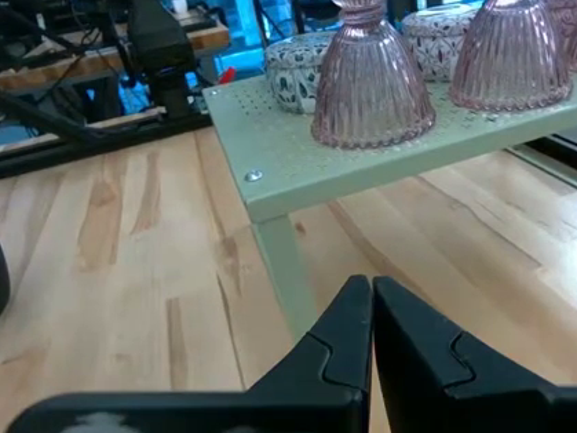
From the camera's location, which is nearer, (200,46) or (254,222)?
(254,222)

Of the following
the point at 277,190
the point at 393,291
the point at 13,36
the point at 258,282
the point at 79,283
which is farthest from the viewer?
the point at 13,36

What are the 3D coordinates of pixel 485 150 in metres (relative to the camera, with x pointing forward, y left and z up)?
(0.219, -0.101, 0.033)

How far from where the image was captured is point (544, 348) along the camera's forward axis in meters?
0.26

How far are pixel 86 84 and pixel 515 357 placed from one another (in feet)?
6.17

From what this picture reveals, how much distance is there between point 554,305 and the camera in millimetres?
281

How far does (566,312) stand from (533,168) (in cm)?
20.7

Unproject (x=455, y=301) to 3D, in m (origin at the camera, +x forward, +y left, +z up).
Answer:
(0.305, -0.118, -0.060)

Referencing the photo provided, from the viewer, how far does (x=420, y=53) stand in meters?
0.29

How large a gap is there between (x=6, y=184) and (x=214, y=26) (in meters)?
1.33

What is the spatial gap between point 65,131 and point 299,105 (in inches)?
21.59

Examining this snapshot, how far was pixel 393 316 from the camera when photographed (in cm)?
8.2

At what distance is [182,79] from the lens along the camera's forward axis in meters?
0.72

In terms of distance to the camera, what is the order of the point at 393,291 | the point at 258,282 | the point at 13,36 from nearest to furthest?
the point at 393,291 → the point at 258,282 → the point at 13,36

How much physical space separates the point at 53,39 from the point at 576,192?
1.96 m

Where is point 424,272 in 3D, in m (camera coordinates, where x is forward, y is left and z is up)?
(0.338, -0.106, -0.043)

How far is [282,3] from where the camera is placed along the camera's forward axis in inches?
158.34

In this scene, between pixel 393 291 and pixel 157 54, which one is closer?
pixel 393 291

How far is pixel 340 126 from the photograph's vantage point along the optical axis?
0.23 meters

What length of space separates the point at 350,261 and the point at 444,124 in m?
0.17

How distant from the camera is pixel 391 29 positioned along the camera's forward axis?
0.725 feet

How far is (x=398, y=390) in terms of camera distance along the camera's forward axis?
8.0cm

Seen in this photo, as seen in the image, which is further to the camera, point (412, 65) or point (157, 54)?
point (157, 54)
